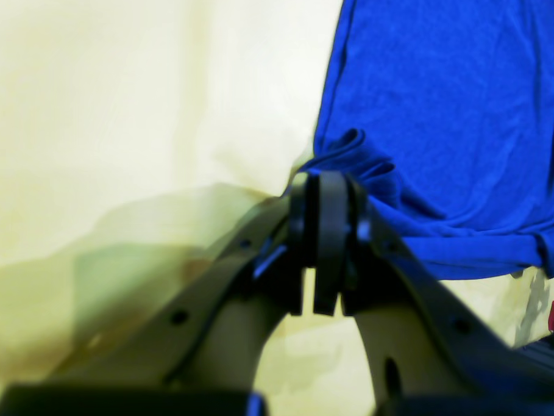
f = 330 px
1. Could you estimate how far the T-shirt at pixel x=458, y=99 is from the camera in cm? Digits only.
23.5
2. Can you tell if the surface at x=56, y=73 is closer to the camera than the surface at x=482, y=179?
Yes
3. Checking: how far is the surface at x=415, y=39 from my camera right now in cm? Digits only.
19.8
